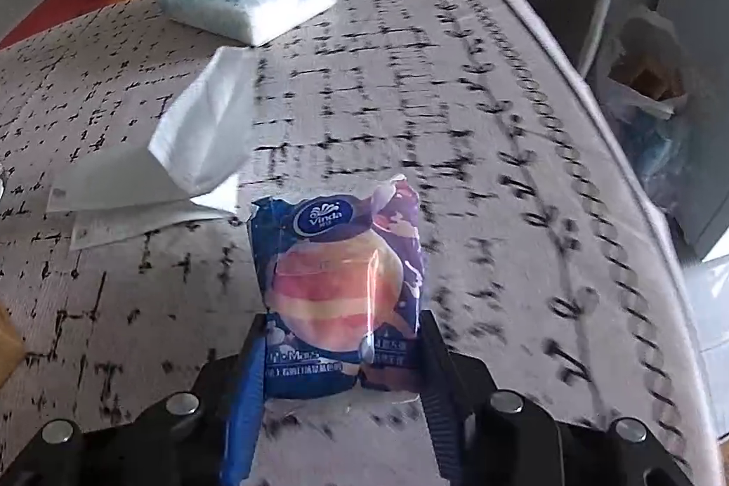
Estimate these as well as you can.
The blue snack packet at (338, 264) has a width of 4.3 cm.
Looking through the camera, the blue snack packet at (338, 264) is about 11.4 cm away.
